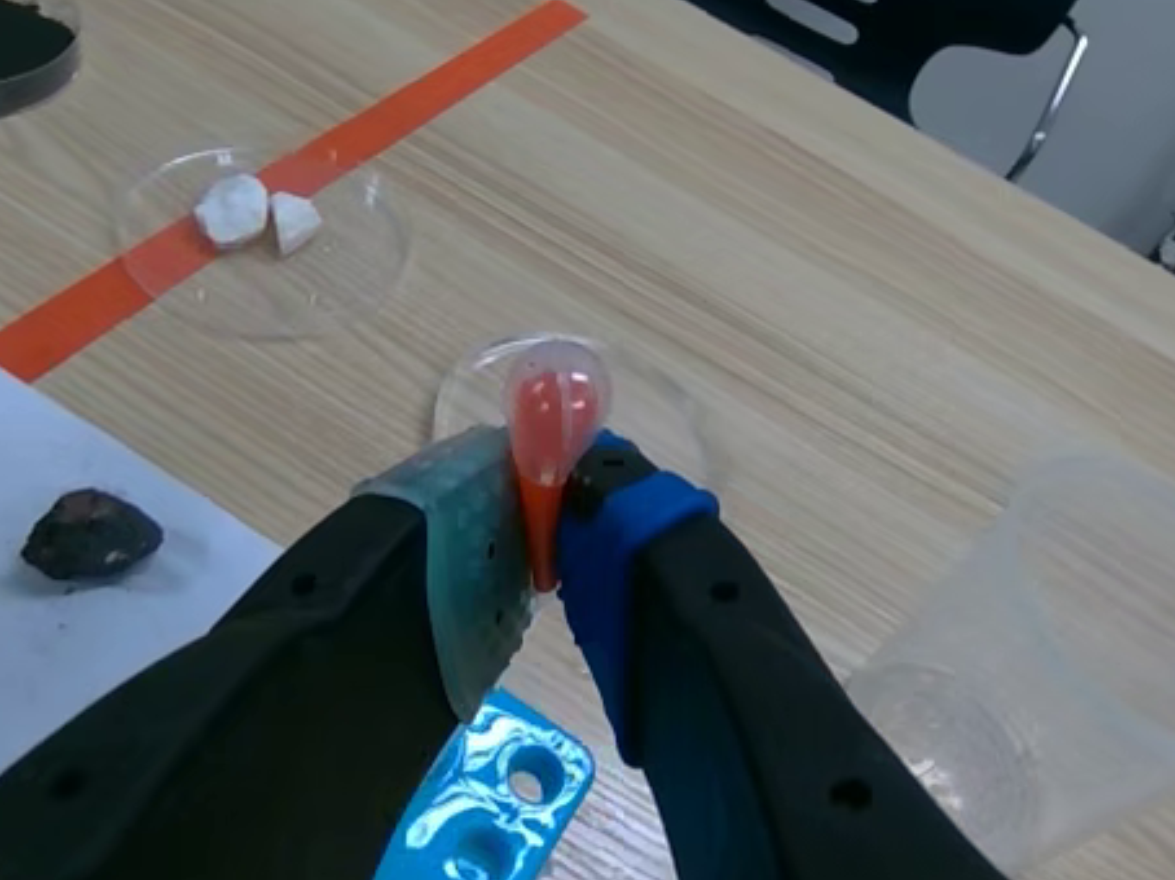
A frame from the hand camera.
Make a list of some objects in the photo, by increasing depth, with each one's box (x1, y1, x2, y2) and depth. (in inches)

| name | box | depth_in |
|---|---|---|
| clear petri dish | [849, 665, 1040, 867] | 9.2 |
| dark rock | [21, 489, 163, 580] | 9.2 |
| white chalk piece | [194, 173, 269, 251] | 12.4 |
| white chalk piece | [269, 192, 324, 259] | 12.8 |
| clear petri dish | [432, 331, 725, 492] | 13.2 |
| clear petri dish | [114, 145, 409, 339] | 13.2 |

